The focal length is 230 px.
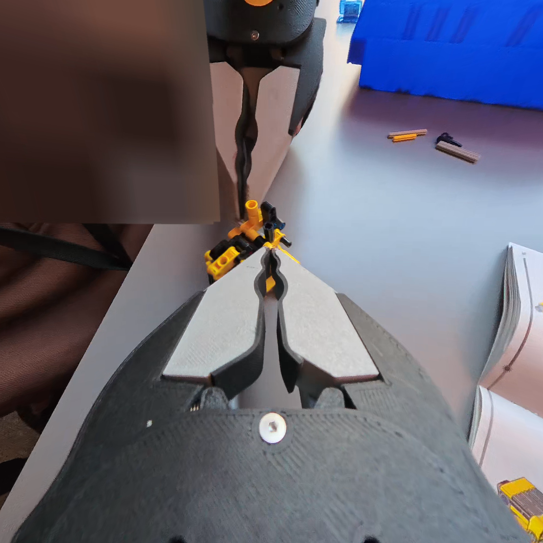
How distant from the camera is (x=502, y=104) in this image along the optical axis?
25.6 cm

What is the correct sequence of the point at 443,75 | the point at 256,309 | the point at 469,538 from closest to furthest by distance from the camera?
the point at 469,538 < the point at 256,309 < the point at 443,75

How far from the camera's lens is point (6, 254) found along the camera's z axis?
0.556 ft

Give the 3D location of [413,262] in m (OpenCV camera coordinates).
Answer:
(0.114, -0.008, 0.183)

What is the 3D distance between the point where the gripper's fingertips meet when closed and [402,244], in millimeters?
117

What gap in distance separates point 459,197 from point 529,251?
2.63 inches

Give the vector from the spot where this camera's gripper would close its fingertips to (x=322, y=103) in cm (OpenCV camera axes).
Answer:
(6.6, -19.9, 13.6)

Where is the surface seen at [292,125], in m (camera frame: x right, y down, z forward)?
(0.013, -0.096, 0.150)

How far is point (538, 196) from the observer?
0.20 m

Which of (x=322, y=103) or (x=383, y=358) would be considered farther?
(x=322, y=103)

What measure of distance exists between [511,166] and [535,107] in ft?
0.32

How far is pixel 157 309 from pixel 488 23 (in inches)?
15.25

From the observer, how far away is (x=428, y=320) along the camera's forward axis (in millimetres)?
162

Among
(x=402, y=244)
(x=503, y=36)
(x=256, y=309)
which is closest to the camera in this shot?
(x=256, y=309)

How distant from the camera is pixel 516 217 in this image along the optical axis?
19.3cm

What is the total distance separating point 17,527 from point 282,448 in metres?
0.20

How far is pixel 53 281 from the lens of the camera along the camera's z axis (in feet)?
0.63

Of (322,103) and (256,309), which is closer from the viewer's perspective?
(256,309)

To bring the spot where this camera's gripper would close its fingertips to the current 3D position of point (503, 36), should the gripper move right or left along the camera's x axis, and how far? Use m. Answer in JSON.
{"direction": "right", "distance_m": 0.215}

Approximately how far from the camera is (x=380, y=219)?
0.20 meters

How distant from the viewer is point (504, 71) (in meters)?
0.23

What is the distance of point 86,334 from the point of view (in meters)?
0.21

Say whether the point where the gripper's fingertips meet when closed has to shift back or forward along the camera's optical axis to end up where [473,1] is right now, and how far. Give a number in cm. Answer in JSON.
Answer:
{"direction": "forward", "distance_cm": 4.7}

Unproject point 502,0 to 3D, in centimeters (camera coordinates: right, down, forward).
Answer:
(19.6, -23.0, 19.3)

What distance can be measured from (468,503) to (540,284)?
183 millimetres

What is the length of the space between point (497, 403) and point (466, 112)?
0.985ft

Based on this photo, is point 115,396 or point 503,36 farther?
point 503,36
